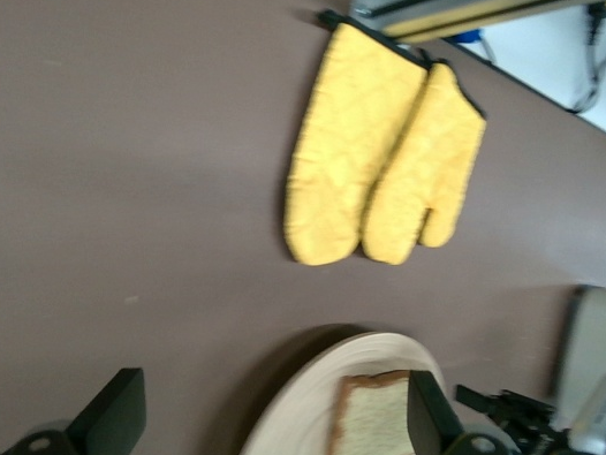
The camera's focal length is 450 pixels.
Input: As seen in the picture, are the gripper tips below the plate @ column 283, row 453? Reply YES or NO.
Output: NO
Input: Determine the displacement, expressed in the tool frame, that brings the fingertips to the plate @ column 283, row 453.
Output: left by 1.0 centimetres, down by 18.3 centimetres, forward by 25.7 centimetres
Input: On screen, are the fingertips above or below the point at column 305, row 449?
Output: above
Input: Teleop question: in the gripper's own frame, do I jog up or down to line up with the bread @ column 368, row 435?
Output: down
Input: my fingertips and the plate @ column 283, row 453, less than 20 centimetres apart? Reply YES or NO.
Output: NO
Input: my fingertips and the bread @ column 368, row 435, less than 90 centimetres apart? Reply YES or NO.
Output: YES
